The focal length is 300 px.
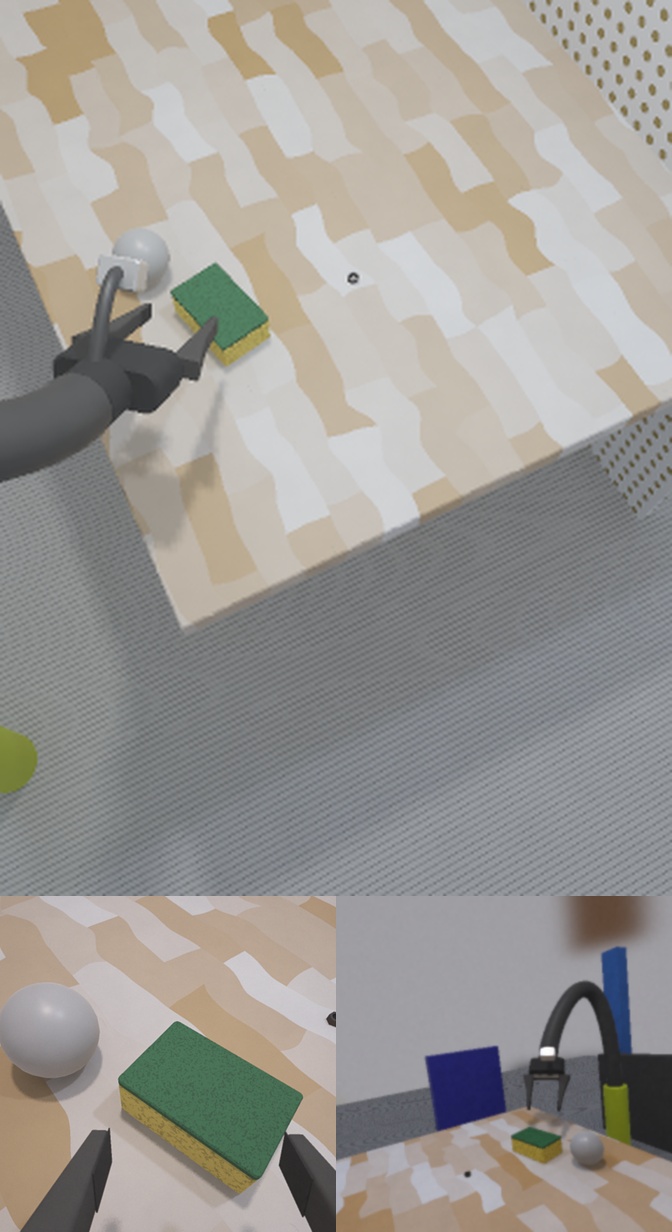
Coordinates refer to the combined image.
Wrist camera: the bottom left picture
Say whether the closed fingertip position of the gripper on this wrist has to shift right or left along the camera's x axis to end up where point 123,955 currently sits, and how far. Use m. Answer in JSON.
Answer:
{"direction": "left", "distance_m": 0.059}

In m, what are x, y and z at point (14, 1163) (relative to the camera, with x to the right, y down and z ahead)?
(-0.098, 0.064, 0.197)

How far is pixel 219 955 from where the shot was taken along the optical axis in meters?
0.34

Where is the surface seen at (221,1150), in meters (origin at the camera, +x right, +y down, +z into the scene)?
(0.030, 0.048, 0.169)

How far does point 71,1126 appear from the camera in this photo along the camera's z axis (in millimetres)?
213

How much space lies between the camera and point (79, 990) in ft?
0.95

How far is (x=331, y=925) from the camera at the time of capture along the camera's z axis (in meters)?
0.39

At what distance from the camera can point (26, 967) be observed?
30.4cm

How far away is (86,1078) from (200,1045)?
93 millimetres

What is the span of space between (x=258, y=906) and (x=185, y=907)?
10.0 cm

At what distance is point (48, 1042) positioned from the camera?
187 mm

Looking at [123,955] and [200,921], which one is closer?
[123,955]

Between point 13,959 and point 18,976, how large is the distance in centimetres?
2.8

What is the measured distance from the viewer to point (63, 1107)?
0.22 metres

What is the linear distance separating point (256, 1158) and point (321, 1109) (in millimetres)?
99

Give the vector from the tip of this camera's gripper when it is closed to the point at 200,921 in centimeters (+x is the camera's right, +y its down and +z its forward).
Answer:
(2.8, -20.8, 25.0)

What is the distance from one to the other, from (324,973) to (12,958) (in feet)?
1.08

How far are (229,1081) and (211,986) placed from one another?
0.14m

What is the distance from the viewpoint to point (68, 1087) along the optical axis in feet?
0.76

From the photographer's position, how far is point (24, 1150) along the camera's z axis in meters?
0.20

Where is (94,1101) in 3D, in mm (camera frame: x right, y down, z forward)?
(-54, 27, 226)
